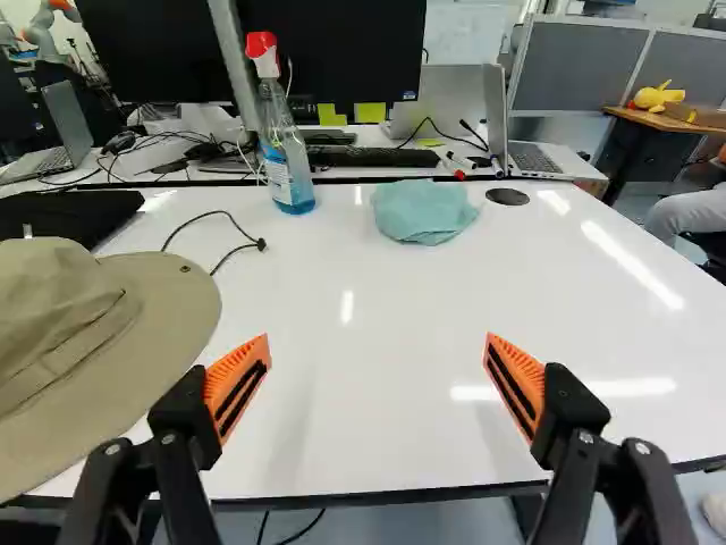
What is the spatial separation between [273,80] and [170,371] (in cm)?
36.6

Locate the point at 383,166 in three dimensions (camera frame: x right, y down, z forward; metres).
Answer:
(0.031, -0.312, 0.724)

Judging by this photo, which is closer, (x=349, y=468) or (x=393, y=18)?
(x=349, y=468)

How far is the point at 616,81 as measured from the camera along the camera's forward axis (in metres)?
1.826

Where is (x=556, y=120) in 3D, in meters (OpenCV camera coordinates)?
(1.431, -1.262, 2.073)

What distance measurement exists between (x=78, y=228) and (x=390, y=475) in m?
0.503

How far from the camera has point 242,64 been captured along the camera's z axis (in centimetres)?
44.1

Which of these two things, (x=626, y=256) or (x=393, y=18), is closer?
(x=626, y=256)

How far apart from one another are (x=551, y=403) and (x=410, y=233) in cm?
34.5

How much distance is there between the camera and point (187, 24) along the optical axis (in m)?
0.472

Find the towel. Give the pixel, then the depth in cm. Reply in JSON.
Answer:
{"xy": [424, 210], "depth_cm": 46.5}

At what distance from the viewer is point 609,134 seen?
82.88 inches

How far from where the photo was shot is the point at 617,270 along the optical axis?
0.389 m

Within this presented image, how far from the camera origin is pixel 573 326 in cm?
31.1

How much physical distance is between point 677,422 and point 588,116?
2623 mm

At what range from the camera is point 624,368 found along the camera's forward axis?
10.53 inches

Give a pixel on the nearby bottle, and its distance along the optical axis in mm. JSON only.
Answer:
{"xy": [285, 147], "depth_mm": 409}

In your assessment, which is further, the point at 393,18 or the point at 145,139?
the point at 145,139

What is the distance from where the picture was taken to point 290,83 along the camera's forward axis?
614 mm
